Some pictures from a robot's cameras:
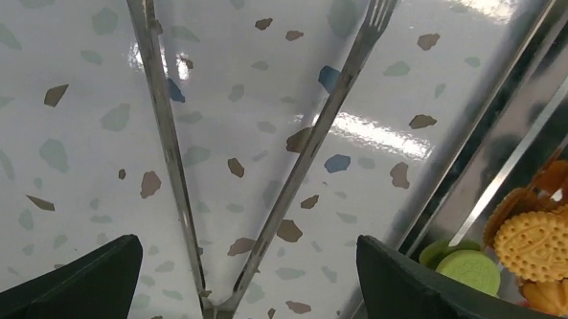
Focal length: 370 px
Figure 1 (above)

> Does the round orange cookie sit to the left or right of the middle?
Right.
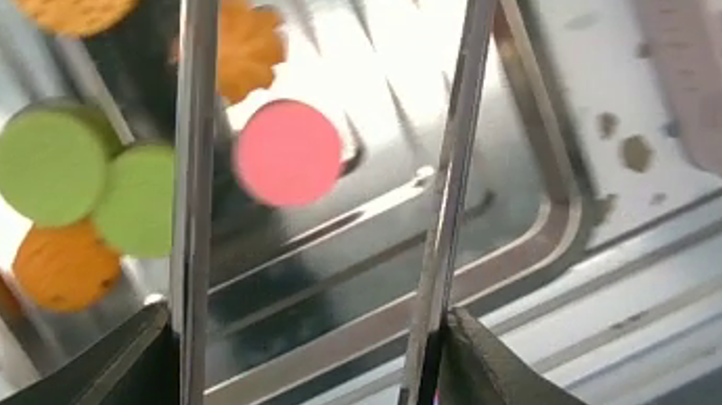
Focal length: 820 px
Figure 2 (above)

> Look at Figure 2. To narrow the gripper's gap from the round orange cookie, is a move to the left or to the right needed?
Left.
